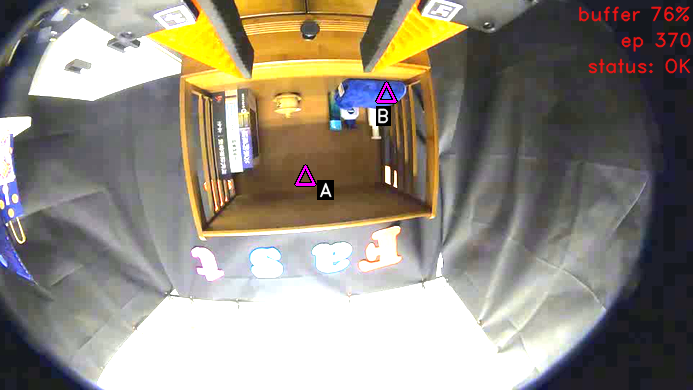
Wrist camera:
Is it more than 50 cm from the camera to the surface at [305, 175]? yes
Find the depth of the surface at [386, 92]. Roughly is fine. around 62 cm
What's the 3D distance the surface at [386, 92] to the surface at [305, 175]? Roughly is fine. around 48 cm
